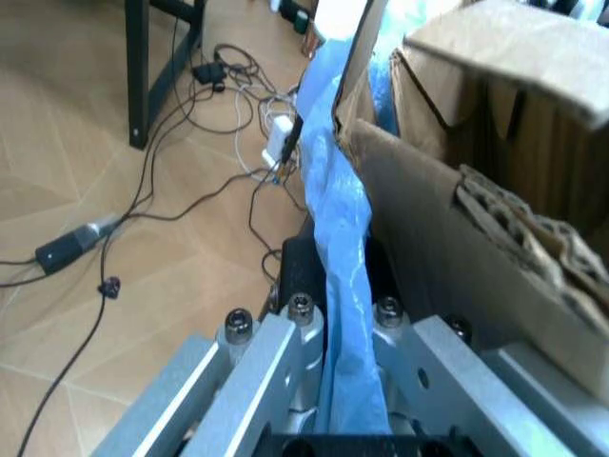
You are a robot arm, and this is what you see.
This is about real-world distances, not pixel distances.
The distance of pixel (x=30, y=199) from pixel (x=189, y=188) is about 44.7 centimeters.
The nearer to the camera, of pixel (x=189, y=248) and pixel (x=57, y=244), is pixel (x=57, y=244).
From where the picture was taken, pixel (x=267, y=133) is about 144.9 centimeters away.
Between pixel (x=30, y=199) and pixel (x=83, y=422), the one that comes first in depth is pixel (x=83, y=422).
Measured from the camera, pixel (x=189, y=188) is 111.8 centimeters away.
